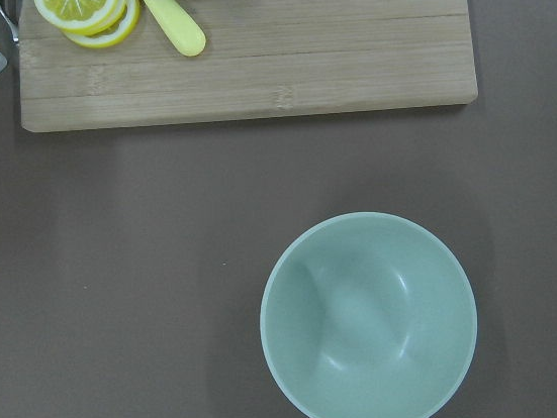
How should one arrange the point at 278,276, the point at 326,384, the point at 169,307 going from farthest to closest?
1. the point at 169,307
2. the point at 326,384
3. the point at 278,276

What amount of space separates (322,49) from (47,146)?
0.214m

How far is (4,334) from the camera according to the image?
0.339 metres

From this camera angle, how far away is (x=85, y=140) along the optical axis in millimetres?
350

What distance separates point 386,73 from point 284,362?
21.6cm

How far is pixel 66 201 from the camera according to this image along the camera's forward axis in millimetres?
346

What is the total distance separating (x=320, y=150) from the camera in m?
0.352

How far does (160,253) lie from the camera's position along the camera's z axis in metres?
0.345

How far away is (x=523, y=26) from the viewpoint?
1.183ft

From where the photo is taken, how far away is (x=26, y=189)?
346mm

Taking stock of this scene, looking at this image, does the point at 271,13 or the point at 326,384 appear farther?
the point at 271,13

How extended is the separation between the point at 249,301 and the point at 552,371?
230 millimetres

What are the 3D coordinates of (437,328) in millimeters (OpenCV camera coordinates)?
(107, 81, 315)

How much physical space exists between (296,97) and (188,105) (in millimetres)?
78

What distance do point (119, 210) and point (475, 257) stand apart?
26.5 centimetres

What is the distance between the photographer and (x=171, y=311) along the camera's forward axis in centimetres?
34.2

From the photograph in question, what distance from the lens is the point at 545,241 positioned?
34.9 cm

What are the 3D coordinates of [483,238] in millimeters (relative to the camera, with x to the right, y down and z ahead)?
(154, 22, 349)

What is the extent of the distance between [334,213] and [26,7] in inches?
10.49

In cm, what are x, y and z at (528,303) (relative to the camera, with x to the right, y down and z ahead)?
(18.6, 7.1, 34.6)

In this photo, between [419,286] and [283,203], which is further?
[283,203]

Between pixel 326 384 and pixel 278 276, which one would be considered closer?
pixel 278 276

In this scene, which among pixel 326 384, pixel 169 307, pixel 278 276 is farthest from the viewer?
pixel 169 307
